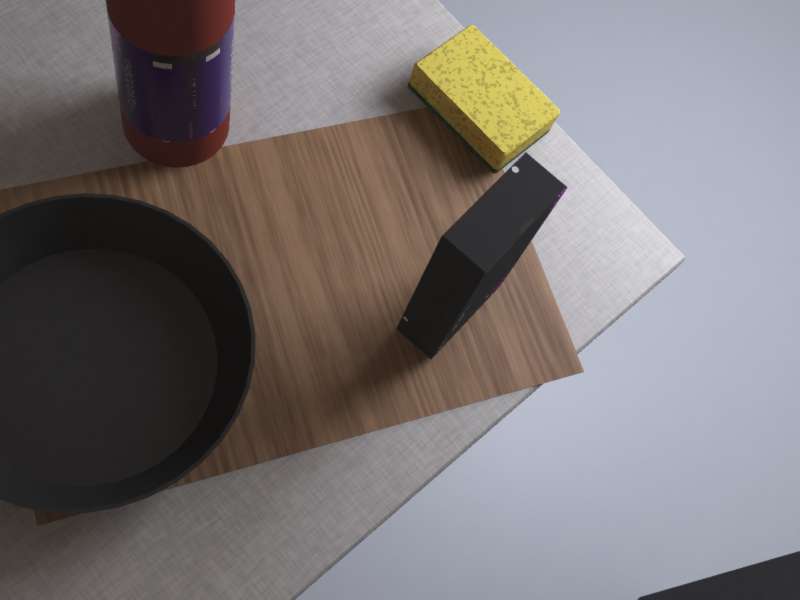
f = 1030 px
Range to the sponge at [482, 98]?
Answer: Around 882 millimetres.
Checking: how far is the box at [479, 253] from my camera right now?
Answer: Its depth is about 667 millimetres.
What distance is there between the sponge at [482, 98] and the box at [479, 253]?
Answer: roughly 259 millimetres
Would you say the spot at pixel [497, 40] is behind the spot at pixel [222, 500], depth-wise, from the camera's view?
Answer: Yes
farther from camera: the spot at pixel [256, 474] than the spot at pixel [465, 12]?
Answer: No
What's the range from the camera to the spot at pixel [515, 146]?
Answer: Close to 871 millimetres.
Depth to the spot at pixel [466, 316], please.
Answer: 794 millimetres or so.
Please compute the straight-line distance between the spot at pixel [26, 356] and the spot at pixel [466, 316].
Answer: I get 330 millimetres.
